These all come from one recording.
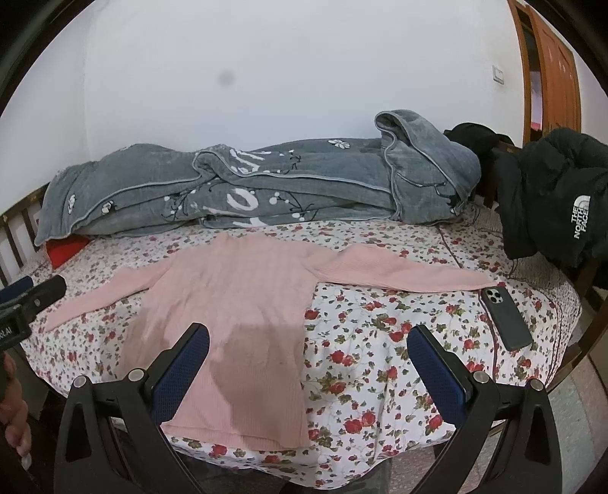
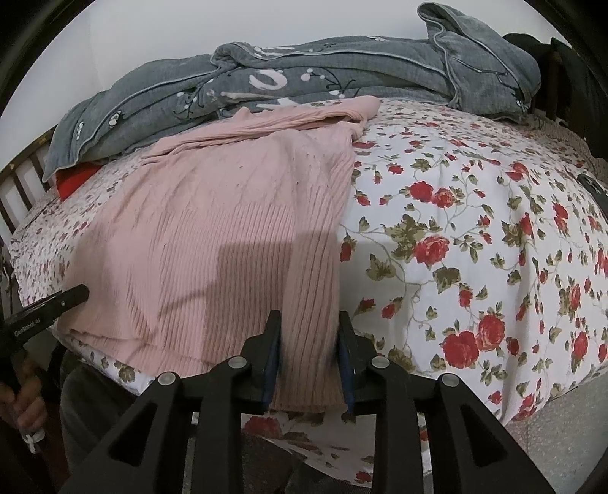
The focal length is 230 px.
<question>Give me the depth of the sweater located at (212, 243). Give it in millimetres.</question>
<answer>143 mm</answer>
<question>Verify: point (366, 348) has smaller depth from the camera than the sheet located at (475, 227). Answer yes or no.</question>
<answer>Yes</answer>
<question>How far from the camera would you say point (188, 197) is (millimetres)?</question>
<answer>171 mm</answer>
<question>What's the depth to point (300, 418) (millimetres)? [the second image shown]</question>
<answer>95 mm</answer>
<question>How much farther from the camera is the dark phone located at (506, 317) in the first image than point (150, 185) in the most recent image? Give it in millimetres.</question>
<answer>104 mm</answer>
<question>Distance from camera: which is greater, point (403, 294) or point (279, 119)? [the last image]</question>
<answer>Point (279, 119)</answer>
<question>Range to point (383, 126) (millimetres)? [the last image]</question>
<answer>243 mm</answer>
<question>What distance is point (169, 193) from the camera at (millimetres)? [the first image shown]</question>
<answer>647 mm</answer>
